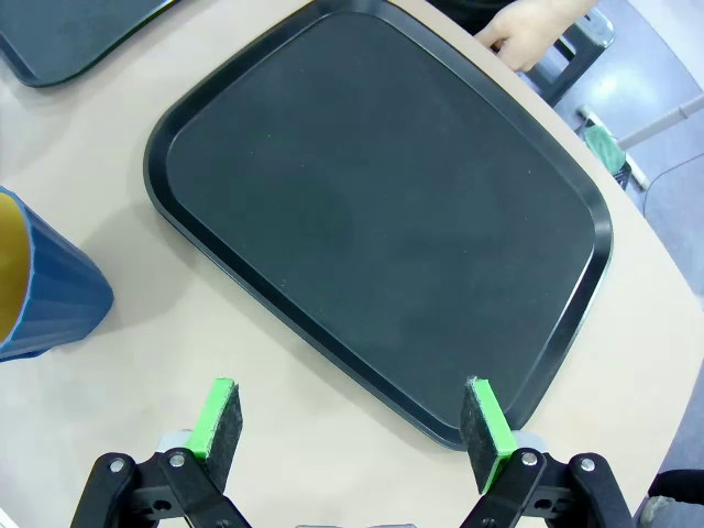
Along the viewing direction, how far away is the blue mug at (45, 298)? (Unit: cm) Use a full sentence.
From the viewpoint of this photo, the blue mug at (45, 298) is 13.4 cm away.
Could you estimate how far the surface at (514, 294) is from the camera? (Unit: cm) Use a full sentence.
The distance between the lens and the surface at (514, 294) is 29.4 cm.
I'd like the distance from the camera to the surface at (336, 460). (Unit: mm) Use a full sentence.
The surface at (336, 460) sits 251 mm from the camera.
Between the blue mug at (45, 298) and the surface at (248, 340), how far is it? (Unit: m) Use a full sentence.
The distance from the surface at (248, 340) to the blue mug at (45, 298) is 0.137 m.
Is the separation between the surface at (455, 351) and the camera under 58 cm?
yes
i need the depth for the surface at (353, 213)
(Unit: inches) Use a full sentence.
The surface at (353, 213) lies at roughly 10.8 in from the camera.
